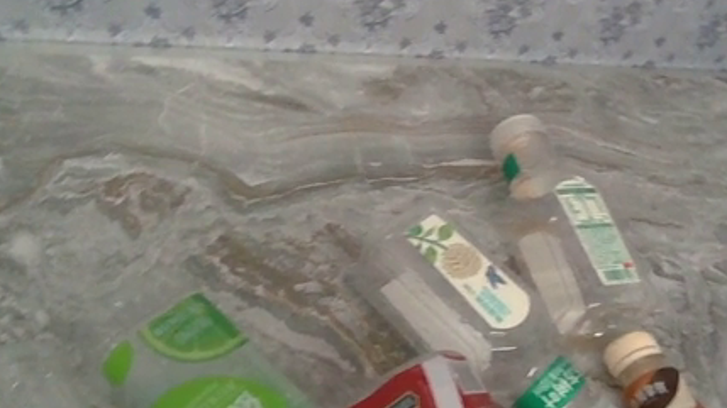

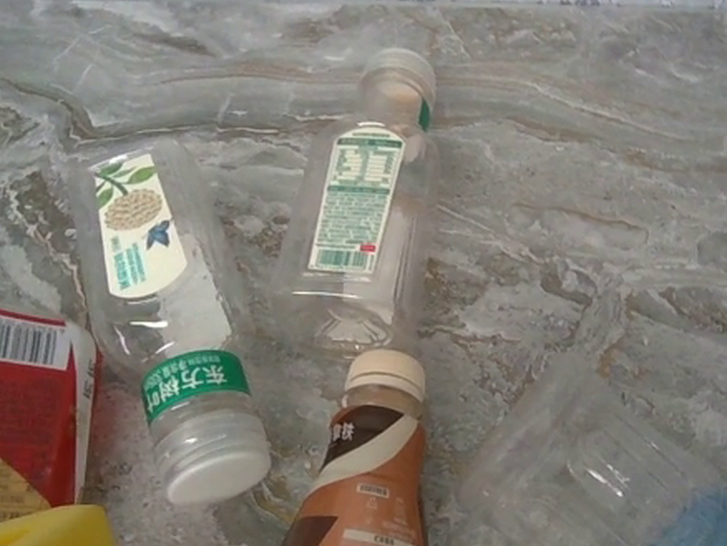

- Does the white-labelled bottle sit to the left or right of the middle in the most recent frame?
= left
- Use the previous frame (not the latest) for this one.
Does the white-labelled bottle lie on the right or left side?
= right
